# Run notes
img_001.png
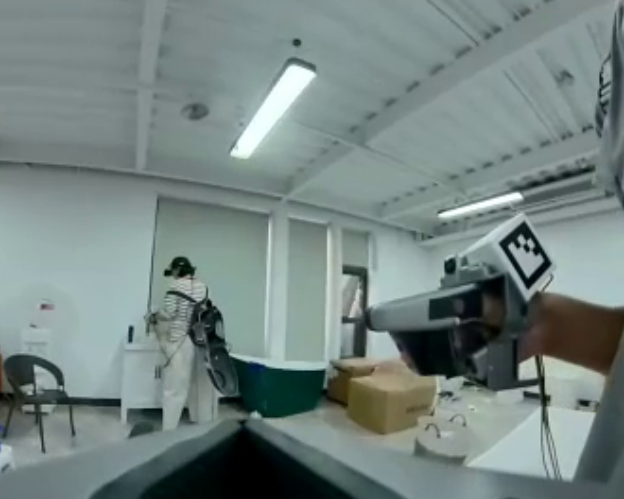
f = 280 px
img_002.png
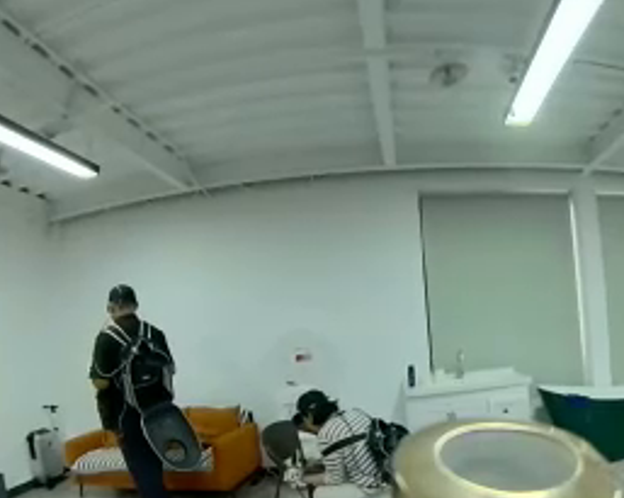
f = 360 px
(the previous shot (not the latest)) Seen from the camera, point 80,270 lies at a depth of 2.36 m.
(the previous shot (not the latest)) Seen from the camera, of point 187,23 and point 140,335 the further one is point 140,335.
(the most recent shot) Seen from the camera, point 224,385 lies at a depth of 3.38 m.
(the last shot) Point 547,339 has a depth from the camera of 2.80 m.
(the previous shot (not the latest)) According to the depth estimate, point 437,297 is 0.26 m from the camera.
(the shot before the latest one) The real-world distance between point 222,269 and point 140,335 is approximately 1.27 m.
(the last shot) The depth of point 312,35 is 2.09 m.
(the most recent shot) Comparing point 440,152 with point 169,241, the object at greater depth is point 169,241.
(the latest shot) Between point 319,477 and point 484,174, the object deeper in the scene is point 484,174.
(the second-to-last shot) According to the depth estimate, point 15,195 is 2.06 m from the camera.
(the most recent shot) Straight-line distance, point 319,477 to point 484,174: 2.91 m.
